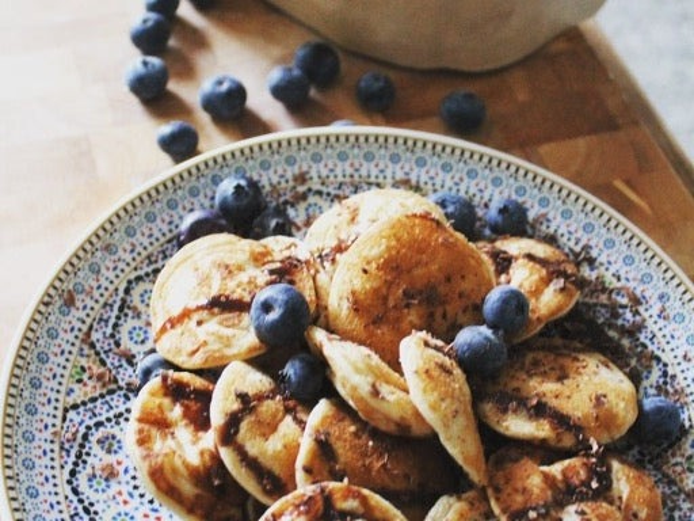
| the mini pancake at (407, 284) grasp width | 4.2 cm |
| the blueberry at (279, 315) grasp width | 1.6 cm |
